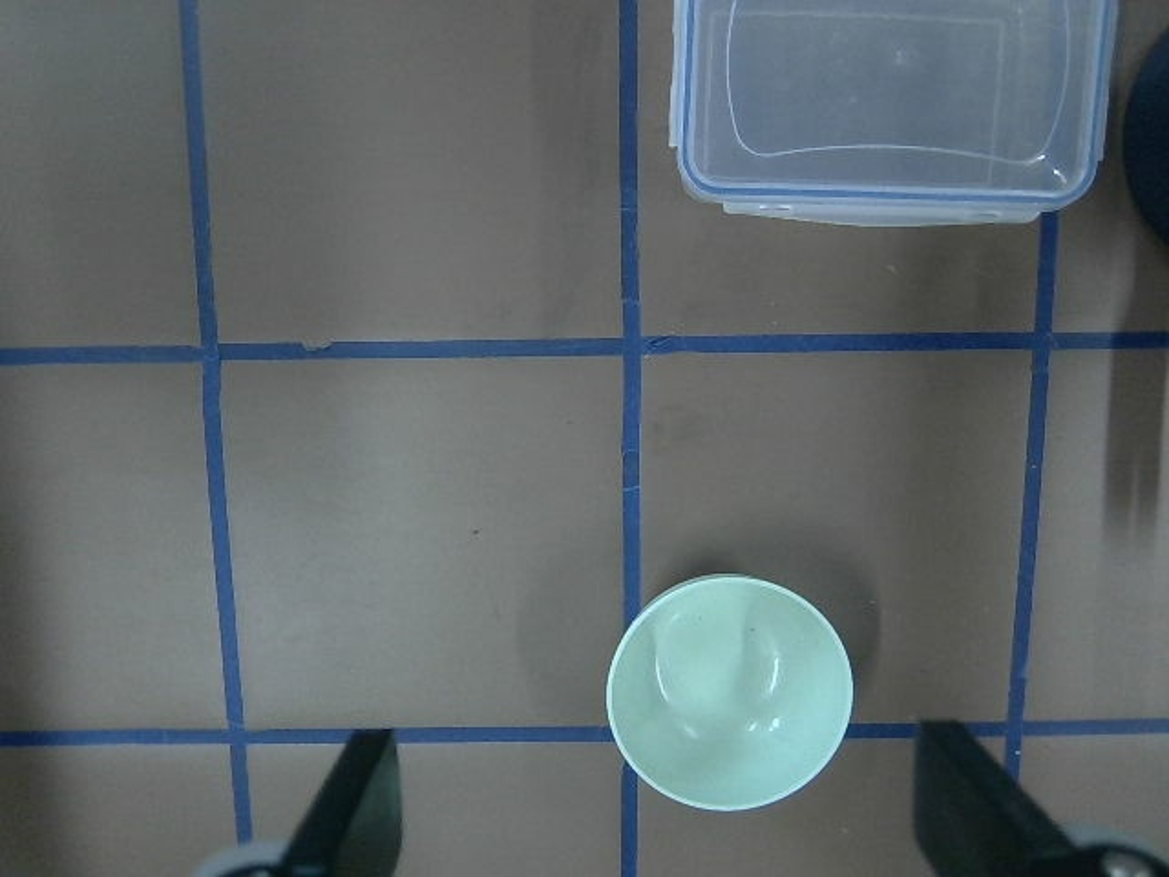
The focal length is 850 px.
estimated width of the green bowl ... 5.2 inches
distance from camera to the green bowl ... 20.4 inches
